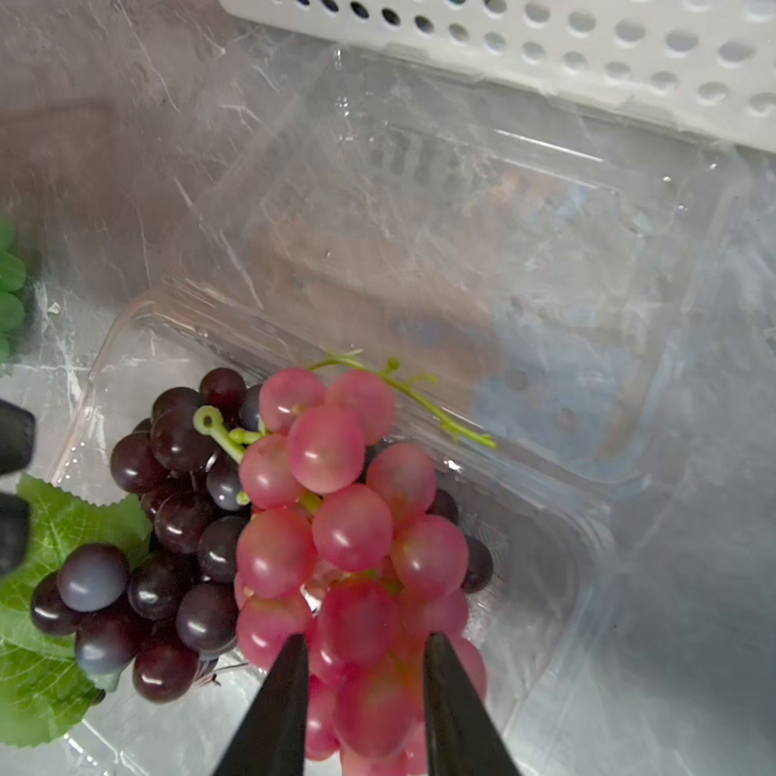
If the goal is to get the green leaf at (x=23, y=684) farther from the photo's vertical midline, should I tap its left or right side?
Right.
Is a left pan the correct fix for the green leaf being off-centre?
Yes.
